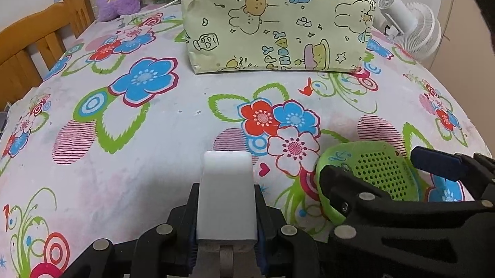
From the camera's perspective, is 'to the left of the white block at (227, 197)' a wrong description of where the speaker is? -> yes
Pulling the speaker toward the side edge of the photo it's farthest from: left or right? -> left
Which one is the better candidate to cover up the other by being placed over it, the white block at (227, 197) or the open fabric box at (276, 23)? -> the open fabric box
